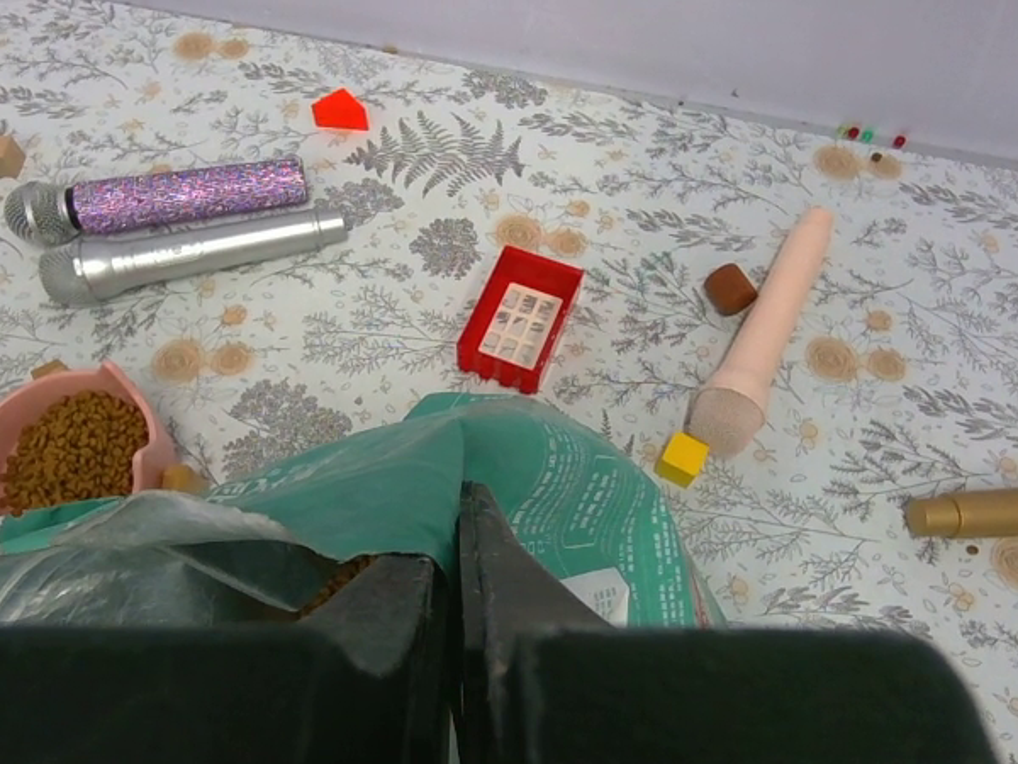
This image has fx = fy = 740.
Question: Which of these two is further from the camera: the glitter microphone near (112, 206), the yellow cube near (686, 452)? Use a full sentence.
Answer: Comparing the glitter microphone near (112, 206) with the yellow cube near (686, 452), the object at greater depth is the glitter microphone.

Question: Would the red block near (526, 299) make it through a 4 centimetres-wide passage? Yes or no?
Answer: No

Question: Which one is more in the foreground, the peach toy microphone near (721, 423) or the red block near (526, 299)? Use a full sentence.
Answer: The peach toy microphone near (721, 423) and the red block near (526, 299) differ in depth, and the closer of them is the peach toy microphone.

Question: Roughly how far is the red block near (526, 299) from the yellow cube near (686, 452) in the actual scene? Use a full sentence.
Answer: The red block near (526, 299) and the yellow cube near (686, 452) are 17.3 centimetres apart.

